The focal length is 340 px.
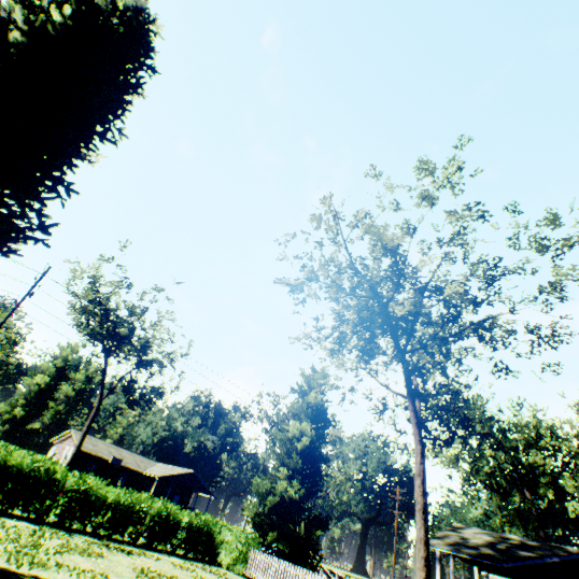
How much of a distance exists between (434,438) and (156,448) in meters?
60.5

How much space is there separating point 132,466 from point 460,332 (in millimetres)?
49566

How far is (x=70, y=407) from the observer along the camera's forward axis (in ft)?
251

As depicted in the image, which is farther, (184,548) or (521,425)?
(521,425)

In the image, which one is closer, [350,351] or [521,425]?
[350,351]

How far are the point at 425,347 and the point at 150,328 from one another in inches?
1112

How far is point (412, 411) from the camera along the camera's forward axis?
19.7 metres

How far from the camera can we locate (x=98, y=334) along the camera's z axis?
37.7 meters

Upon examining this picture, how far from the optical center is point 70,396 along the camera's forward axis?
255 ft

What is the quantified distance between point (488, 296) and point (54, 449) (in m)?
60.2

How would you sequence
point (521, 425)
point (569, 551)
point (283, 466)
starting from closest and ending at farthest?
1. point (569, 551)
2. point (283, 466)
3. point (521, 425)

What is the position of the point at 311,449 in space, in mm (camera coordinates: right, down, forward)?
(1760, 13053, 28260)

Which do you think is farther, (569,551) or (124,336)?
(124,336)

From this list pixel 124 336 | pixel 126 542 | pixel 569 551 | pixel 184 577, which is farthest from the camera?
pixel 124 336

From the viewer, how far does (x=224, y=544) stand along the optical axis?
69.7ft

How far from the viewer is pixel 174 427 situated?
2812 inches

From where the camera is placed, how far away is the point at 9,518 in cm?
1374

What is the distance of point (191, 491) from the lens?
55887 mm

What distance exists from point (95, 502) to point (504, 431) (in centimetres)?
4361

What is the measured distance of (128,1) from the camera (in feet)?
50.9

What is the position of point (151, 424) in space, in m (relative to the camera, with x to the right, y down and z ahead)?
(-28.32, 27.60, 69.59)

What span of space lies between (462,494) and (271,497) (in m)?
31.4

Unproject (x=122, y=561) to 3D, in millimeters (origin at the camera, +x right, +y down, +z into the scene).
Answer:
(-6417, 10398, 13031)
